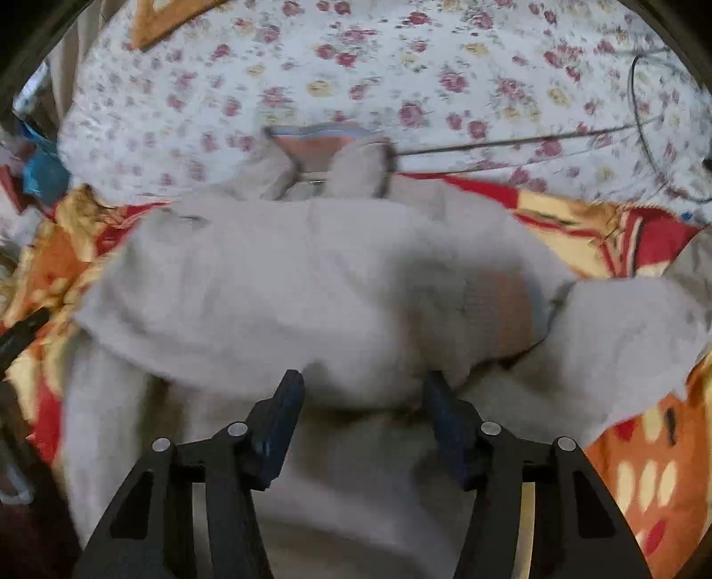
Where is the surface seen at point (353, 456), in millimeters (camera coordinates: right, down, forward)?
(-3, 65, 104)

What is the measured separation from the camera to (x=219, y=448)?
0.206ft

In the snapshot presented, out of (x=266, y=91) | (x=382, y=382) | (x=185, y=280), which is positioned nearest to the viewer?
(x=382, y=382)

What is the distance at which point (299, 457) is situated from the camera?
0.348ft

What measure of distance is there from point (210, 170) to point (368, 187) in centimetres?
24.1

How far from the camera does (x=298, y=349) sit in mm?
128

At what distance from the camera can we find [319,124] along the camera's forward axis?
0.771 ft

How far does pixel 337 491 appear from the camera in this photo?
9.6 cm

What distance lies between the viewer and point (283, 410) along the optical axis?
0.086 metres

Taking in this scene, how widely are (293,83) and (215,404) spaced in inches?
12.24

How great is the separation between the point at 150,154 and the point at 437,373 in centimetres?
49.1

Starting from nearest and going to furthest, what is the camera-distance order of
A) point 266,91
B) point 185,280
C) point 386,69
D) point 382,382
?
point 382,382, point 185,280, point 386,69, point 266,91

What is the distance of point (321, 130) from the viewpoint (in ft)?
0.759

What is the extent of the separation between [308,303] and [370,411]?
0.061 m

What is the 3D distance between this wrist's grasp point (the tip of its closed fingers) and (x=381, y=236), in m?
0.078

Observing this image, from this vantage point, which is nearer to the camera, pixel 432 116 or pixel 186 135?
pixel 432 116

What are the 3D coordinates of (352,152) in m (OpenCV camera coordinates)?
(-0.007, -0.125, 0.202)

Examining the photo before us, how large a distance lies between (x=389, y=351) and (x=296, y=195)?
7.76 inches

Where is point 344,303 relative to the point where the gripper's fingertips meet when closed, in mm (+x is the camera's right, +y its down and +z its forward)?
(-9, -36, 2)

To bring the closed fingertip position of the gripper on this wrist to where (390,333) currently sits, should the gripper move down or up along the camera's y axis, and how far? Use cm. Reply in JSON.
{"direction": "up", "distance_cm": 2.3}

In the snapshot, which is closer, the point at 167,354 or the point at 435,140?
the point at 167,354

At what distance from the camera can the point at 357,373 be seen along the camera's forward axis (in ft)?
0.387

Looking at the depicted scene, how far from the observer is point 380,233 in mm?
152

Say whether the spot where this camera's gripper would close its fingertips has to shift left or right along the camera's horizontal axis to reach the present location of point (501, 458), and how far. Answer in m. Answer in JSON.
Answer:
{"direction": "right", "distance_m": 0.037}

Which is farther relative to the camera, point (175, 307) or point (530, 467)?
point (175, 307)

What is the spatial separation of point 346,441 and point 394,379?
3.6 centimetres

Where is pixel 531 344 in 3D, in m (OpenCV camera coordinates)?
(0.085, 0.020, 0.116)
